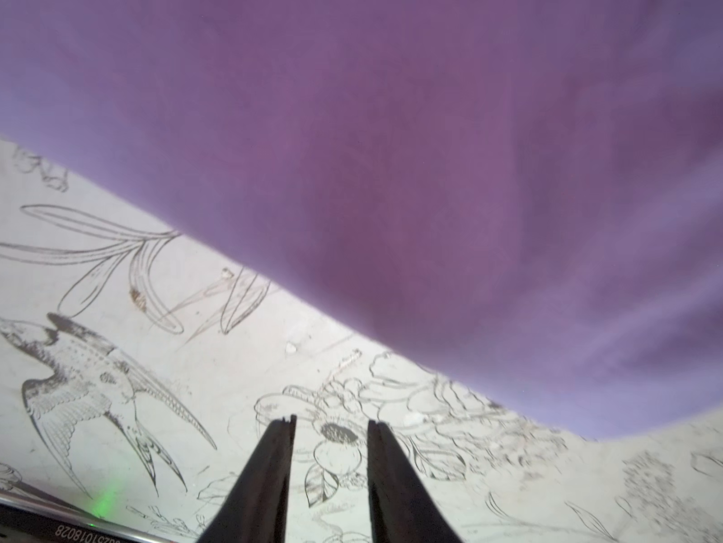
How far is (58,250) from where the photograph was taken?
10.6 cm

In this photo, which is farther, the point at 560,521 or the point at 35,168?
the point at 560,521

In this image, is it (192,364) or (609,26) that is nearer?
(609,26)

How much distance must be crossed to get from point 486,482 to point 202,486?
0.185 meters

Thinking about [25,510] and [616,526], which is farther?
[616,526]

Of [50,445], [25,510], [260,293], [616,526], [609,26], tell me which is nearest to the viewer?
[609,26]

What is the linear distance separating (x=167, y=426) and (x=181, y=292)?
3.57 inches

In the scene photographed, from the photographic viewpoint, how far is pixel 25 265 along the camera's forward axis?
0.352ft

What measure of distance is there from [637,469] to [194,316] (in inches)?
10.56

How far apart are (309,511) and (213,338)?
6.20 inches

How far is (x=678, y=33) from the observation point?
8.5cm

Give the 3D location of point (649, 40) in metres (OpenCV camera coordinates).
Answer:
(0.074, -0.056, 0.086)

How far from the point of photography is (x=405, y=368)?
150 mm

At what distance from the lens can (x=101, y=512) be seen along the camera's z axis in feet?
0.667

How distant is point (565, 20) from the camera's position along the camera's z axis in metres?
0.083

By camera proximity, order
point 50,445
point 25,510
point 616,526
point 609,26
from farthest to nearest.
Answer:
point 616,526, point 25,510, point 50,445, point 609,26

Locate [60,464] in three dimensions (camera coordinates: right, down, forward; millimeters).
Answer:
(-189, 114, 173)

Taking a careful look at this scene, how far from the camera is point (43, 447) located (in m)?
0.164

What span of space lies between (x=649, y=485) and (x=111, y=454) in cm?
33.6

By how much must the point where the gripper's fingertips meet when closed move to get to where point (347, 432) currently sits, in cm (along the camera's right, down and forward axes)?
(0.1, 3.6, 7.7)

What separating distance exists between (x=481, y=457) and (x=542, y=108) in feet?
0.586

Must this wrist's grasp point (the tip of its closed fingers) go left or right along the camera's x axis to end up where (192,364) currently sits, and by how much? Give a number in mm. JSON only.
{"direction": "left", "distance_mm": 72}

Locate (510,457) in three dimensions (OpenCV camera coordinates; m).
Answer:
(0.087, 0.103, 0.193)

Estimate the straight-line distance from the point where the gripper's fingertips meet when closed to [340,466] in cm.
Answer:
11.3

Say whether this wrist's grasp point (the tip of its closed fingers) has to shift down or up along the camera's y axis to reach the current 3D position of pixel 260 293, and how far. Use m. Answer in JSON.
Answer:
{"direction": "up", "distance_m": 0.040}

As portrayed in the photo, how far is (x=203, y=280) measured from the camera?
11.8cm

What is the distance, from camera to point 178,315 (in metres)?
0.125
